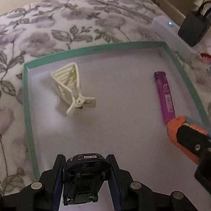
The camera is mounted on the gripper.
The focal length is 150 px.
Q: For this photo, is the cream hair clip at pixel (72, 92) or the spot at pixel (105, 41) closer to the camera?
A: The cream hair clip at pixel (72, 92).
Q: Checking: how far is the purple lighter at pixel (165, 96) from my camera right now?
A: 7.5 inches.
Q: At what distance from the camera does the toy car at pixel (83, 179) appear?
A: 3.6 inches.
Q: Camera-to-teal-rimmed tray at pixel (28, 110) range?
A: 5.9 inches.
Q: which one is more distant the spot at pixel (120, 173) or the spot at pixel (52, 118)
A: The spot at pixel (52, 118).
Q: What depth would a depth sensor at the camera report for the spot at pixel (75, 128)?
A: 6.7 inches.
